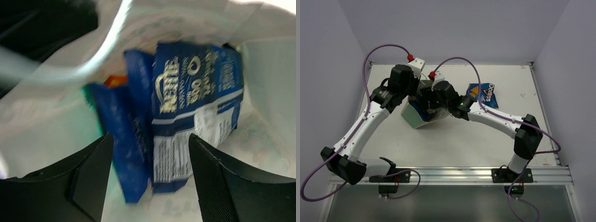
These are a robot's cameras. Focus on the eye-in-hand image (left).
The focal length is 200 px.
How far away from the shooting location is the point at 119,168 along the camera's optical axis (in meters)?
0.192

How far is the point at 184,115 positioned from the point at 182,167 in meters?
0.052

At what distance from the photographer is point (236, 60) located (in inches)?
10.23

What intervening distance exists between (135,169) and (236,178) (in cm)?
13.5

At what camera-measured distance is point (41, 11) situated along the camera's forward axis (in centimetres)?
8.1

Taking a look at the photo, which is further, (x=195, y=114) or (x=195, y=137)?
(x=195, y=114)

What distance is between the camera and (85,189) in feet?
0.301

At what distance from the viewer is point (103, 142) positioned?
12.6 cm

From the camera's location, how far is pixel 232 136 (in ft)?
1.003

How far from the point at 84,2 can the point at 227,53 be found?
0.194 metres

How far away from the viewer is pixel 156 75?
16.2 centimetres

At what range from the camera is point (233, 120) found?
0.277 meters

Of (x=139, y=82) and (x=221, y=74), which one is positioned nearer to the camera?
(x=139, y=82)

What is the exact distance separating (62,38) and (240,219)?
0.365ft

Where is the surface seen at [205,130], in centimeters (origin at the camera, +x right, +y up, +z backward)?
(6.4, -2.2, -21.5)

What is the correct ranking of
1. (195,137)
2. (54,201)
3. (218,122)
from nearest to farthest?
(54,201), (195,137), (218,122)

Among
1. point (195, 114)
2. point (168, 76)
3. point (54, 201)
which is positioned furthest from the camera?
point (195, 114)

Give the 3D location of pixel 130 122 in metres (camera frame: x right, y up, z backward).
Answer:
(-0.016, -0.010, -0.184)

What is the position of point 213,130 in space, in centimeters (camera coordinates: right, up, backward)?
(7.7, -2.3, -23.0)

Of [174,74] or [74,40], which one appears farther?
[174,74]

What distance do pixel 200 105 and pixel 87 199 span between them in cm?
14.6

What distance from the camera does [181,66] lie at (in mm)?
175

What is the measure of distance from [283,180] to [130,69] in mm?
140
